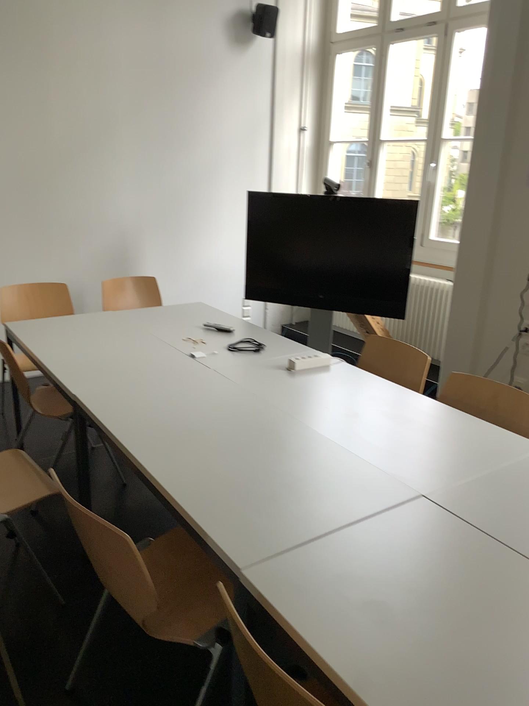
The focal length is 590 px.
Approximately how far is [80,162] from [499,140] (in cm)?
283

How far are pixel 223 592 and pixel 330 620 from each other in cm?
26

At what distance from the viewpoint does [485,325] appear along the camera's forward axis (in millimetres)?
3664

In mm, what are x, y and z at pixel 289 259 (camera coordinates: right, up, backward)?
(198, 657, -4488)

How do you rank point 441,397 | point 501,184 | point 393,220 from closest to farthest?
point 441,397 < point 501,184 < point 393,220

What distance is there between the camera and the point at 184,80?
179 inches

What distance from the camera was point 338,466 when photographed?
1.76 meters

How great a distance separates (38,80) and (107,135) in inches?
22.5

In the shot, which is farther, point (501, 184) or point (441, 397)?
point (501, 184)

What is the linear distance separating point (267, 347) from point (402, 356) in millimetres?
648

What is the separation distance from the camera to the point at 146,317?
10.9ft

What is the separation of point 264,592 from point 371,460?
69 cm

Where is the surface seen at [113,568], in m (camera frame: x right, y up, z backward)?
(-0.37, -0.55, -1.46)

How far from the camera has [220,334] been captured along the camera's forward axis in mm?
3082

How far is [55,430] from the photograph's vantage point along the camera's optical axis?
3176 millimetres

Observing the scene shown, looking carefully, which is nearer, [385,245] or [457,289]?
[457,289]

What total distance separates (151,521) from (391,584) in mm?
1620

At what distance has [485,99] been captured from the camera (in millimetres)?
3379

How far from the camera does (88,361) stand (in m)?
2.57

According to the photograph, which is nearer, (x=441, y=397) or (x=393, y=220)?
(x=441, y=397)

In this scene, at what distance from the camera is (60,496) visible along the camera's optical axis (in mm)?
1934

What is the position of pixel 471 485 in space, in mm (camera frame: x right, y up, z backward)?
(594, -400, -1677)

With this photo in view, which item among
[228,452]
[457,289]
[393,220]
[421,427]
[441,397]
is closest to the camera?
[228,452]
